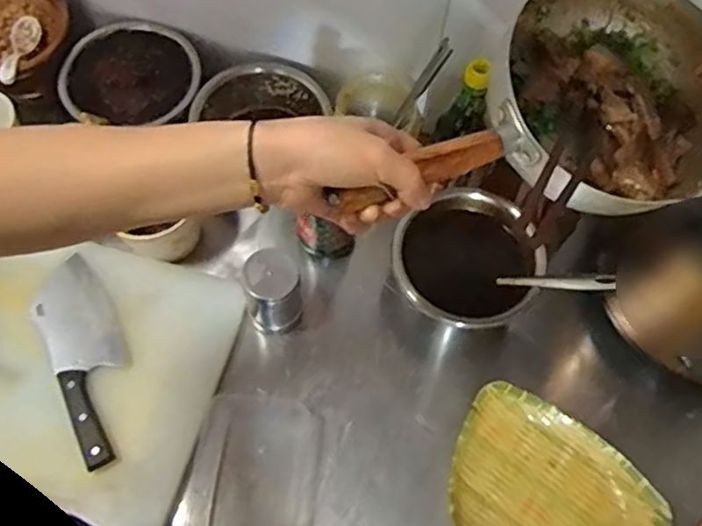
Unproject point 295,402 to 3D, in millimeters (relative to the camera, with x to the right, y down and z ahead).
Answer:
(-61, 154, 724)

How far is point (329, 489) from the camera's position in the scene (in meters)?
0.688

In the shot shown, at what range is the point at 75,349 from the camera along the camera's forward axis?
716 millimetres

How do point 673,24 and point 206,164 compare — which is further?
point 673,24

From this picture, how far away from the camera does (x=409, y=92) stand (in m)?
0.761

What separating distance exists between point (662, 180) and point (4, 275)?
668 mm

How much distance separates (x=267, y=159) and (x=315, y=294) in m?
0.547

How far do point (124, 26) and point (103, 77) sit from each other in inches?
3.18

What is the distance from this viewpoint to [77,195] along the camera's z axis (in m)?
0.360

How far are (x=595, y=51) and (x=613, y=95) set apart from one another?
2.19 inches

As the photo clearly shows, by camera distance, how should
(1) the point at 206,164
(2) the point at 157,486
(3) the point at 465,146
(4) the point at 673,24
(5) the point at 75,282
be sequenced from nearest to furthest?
1. (1) the point at 206,164
2. (3) the point at 465,146
3. (4) the point at 673,24
4. (2) the point at 157,486
5. (5) the point at 75,282

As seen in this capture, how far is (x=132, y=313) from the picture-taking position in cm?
73.8

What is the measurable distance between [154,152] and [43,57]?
1.771 feet

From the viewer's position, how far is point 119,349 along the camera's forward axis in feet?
2.372

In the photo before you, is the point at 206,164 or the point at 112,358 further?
the point at 112,358

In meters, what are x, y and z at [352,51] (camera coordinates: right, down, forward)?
(0.002, -0.261, 0.808)

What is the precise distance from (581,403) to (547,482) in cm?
20.9

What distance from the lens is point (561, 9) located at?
0.564m

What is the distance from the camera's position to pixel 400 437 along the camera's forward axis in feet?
2.345

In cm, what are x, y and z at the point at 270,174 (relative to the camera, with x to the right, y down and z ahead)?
(-4.7, -5.1, 38.2)

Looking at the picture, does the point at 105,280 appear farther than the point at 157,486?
Yes

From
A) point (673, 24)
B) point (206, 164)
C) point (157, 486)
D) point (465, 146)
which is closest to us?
point (206, 164)

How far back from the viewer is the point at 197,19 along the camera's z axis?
946 mm
